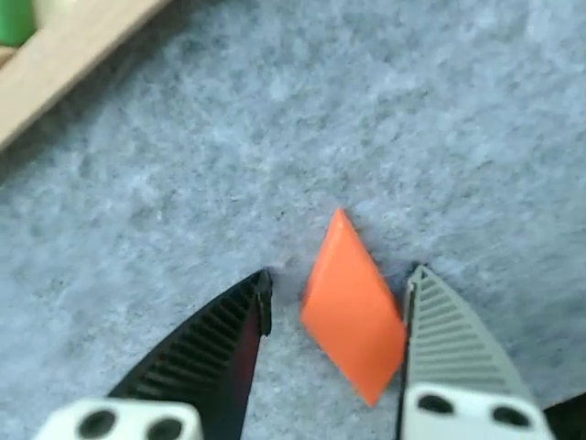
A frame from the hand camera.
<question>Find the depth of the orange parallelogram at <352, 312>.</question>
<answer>4.7 in</answer>
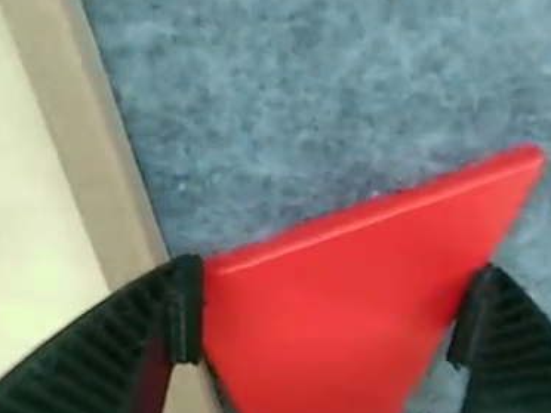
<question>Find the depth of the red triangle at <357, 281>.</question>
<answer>4.7 in</answer>
